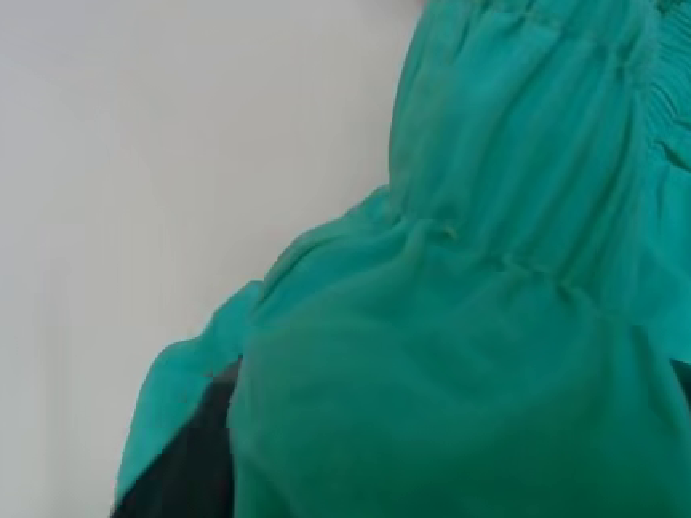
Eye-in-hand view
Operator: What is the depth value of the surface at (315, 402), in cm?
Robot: 6.3 cm
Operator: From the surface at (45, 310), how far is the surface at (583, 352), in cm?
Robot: 20.9 cm
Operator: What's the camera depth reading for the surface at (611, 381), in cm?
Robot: 6.3 cm
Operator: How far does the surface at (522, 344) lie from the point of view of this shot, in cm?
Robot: 6.8 cm
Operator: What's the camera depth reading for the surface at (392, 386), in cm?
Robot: 6.3 cm
